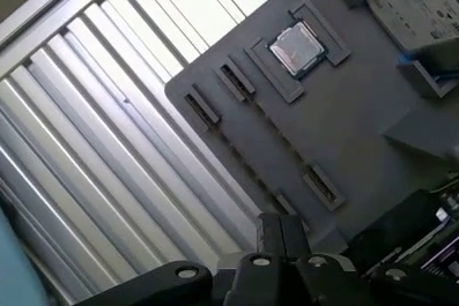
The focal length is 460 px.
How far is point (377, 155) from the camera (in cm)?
37.2
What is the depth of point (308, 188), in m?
0.372
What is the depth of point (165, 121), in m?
0.378
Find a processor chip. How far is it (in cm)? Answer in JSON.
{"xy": [297, 47], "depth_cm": 36.0}
